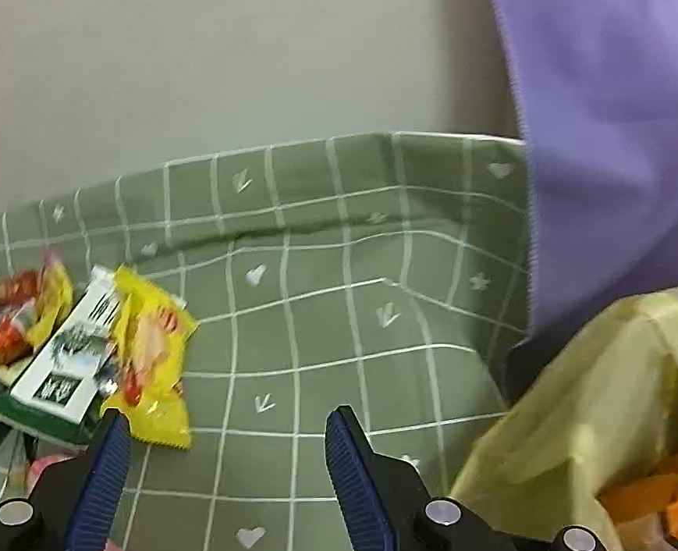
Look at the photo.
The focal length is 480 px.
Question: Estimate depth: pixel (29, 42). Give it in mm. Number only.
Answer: 308

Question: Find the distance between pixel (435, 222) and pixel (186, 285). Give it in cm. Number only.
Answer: 20.4

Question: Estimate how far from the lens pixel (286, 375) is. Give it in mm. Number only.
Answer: 330

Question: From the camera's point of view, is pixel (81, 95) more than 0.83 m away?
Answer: No

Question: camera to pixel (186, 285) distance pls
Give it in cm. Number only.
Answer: 37.8

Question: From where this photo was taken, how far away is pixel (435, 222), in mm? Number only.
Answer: 361

